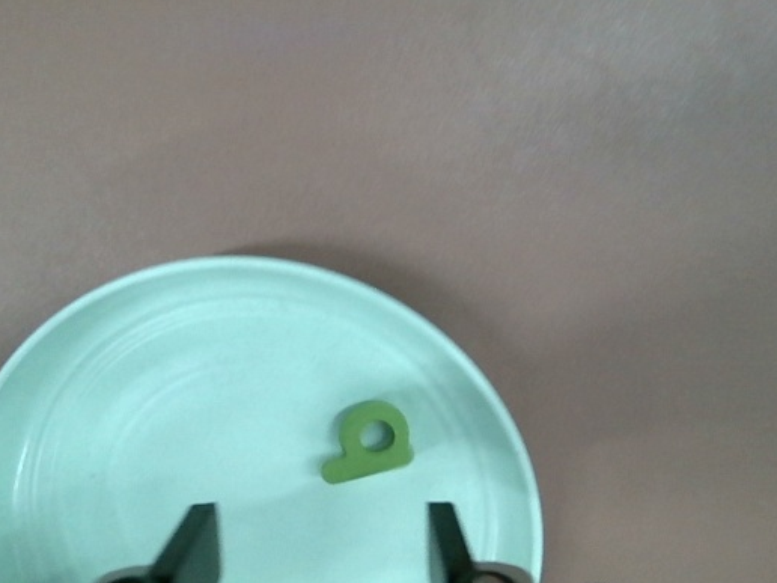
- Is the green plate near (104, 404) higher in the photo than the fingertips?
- yes
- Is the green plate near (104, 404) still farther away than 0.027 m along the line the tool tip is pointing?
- yes
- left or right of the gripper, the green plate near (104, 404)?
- left
